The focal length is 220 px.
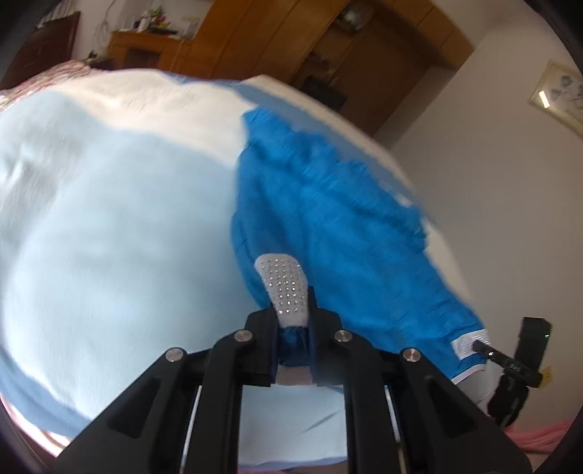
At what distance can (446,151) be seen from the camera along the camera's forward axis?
59.52 inches

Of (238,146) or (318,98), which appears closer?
(238,146)

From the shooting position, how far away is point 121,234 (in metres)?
0.153

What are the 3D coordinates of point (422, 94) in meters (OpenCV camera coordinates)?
(1.630, -1.805, 2.010)

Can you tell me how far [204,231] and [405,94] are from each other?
3.315 m

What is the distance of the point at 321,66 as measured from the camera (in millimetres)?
1832

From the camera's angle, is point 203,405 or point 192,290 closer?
point 203,405

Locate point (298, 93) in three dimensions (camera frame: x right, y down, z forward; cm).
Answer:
(3.9, -80.5, 104.6)

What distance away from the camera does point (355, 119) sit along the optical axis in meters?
2.635

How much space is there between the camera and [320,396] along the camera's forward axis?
15.4 centimetres

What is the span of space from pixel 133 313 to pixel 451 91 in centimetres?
282.1

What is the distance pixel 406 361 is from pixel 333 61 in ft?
8.598

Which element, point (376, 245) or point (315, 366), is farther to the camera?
point (376, 245)

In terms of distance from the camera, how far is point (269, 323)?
0.090 meters

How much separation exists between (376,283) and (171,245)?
0.752 ft

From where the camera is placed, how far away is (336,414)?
0.148 m

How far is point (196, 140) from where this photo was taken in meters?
0.294

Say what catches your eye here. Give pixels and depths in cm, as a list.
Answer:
- pale bedspread (109, 219): 15.2 cm
- blue garment (328, 204): 31.4 cm
